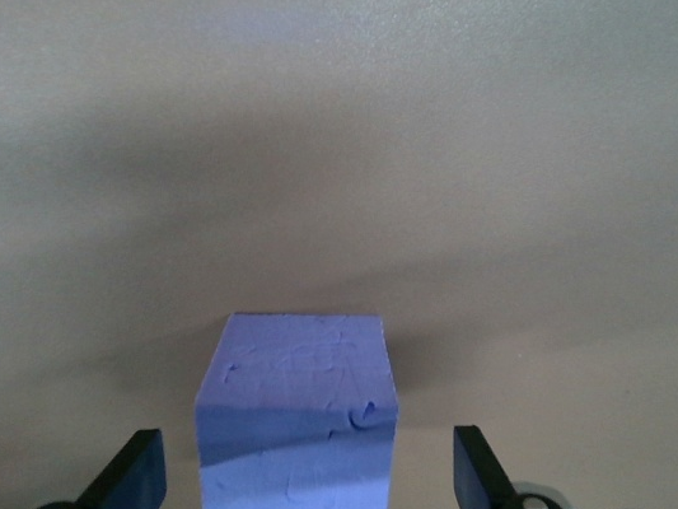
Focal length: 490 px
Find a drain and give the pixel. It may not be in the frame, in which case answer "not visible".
not visible
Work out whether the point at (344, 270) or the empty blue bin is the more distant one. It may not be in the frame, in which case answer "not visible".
not visible
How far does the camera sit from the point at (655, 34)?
16.6cm
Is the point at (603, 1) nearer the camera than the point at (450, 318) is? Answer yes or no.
yes
